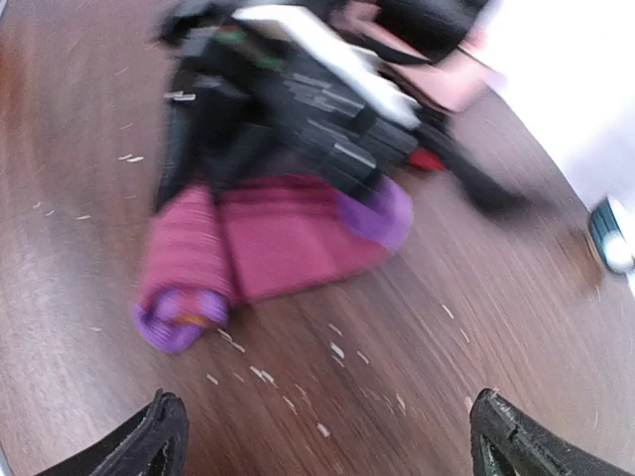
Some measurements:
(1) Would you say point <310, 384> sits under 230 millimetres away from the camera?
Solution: Yep.
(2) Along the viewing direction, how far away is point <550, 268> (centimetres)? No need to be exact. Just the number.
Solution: 30
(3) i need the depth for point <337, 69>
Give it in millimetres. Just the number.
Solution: 83
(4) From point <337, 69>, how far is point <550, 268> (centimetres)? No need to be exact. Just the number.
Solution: 33
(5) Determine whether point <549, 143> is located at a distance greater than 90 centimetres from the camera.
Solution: Nope.
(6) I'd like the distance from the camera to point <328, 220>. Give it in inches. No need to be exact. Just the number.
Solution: 8
